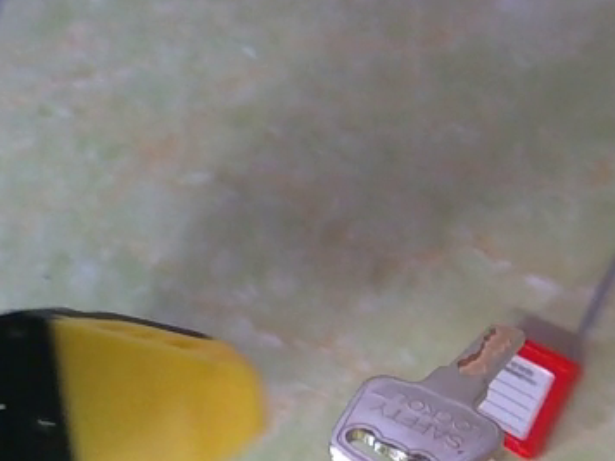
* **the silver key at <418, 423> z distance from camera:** 4.0 in.
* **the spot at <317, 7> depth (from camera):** 16.5 in.
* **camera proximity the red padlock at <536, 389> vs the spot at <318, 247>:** The red padlock at <536, 389>.
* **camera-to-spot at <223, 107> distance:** 17.5 in.
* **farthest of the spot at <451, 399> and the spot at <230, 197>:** The spot at <230, 197>.
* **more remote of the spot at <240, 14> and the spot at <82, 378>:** The spot at <240, 14>.
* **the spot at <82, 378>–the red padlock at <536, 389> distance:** 6.9 in.
